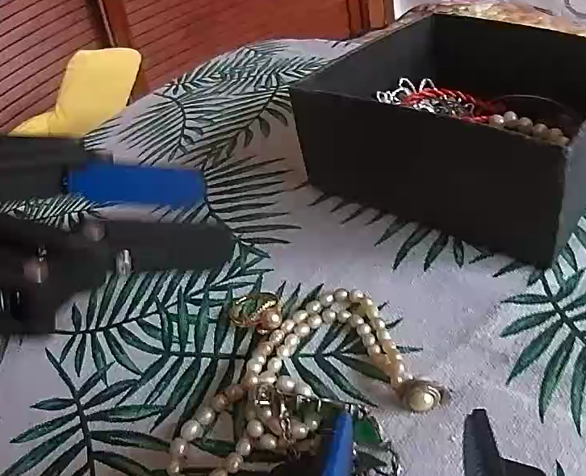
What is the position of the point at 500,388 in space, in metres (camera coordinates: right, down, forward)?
(0.065, 0.048, 0.143)

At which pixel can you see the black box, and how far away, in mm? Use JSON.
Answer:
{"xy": [449, 162], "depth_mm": 179}

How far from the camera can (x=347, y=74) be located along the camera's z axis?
0.241m

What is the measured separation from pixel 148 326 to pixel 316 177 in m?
0.107

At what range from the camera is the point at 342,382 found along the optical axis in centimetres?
16.2

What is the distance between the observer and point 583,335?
14.8cm

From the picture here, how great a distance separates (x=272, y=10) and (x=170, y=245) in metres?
1.120

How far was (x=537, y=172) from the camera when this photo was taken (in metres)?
0.152

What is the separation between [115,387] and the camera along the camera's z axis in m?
0.186

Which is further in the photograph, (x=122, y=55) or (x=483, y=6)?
(x=483, y=6)

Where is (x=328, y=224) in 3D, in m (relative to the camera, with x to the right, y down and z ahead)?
(0.016, -0.006, 0.229)

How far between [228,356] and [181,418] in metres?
0.030

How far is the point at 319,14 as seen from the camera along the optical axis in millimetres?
1239

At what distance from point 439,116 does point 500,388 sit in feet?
0.319

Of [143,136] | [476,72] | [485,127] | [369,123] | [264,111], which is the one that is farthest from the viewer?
[143,136]

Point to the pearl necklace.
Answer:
(289, 380)

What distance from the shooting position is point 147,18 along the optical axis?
90.8 centimetres

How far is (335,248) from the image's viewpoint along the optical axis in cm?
21.5
